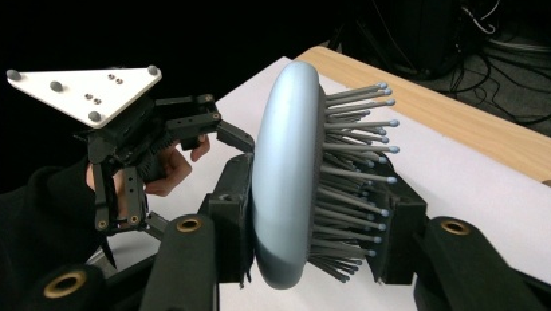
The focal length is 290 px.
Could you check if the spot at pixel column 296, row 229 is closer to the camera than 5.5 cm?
no
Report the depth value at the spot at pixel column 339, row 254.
Looks like 8.7 cm.
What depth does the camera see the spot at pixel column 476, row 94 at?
About 134.6 cm.
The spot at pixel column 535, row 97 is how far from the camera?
It's about 125.7 cm away.
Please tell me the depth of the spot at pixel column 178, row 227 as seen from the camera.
That's 6.6 cm.
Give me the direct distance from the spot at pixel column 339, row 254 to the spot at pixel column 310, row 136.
Around 3.9 cm, point to point.
